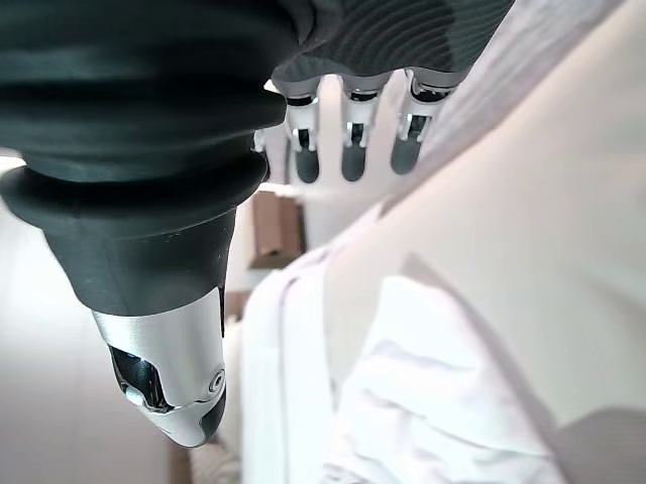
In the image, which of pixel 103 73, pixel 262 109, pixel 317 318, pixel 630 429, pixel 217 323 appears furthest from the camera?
pixel 317 318

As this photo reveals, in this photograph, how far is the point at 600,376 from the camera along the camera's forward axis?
0.882 ft

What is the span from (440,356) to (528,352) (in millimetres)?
80

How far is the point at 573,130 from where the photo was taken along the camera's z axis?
0.32 m

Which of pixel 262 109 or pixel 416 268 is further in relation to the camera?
pixel 416 268

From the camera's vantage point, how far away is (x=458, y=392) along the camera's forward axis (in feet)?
1.04

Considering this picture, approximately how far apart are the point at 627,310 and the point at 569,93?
0.745 feet

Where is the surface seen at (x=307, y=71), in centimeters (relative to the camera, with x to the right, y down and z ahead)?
(-0.1, -5.4, 9.4)

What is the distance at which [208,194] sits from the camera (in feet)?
0.21

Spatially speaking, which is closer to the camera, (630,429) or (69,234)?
(69,234)

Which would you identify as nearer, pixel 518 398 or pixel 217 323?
pixel 217 323

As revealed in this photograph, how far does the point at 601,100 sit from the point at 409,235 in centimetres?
24.0

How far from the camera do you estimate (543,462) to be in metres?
0.27

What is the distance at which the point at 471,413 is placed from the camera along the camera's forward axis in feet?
1.00

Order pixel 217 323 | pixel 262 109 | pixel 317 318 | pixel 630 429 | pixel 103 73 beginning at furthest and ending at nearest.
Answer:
pixel 317 318 → pixel 630 429 → pixel 217 323 → pixel 262 109 → pixel 103 73

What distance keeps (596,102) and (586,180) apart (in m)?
0.09

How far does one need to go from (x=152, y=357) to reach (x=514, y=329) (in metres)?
0.33

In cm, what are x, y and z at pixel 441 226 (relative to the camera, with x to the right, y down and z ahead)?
(16.7, -3.9, 40.9)

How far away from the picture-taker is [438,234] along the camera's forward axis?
16.11 inches

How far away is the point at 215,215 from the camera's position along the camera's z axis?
2.74 inches

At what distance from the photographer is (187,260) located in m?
0.08

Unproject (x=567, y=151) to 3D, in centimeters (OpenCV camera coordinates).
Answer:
(25.3, -10.3, 31.6)

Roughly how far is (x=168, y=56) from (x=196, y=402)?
0.11m
